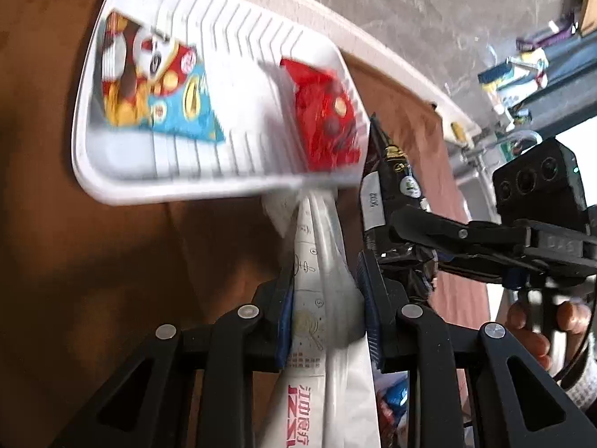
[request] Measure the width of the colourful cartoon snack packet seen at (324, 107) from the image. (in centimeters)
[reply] 5.9 cm
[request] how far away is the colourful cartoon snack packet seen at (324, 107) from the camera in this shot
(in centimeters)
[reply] 26.1 cm
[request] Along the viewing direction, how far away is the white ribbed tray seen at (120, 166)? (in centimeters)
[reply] 14.1 cm
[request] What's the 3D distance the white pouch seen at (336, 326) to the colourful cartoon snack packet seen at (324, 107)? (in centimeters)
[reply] 21.6 cm
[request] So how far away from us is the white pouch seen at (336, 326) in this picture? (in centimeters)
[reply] 9.0 cm
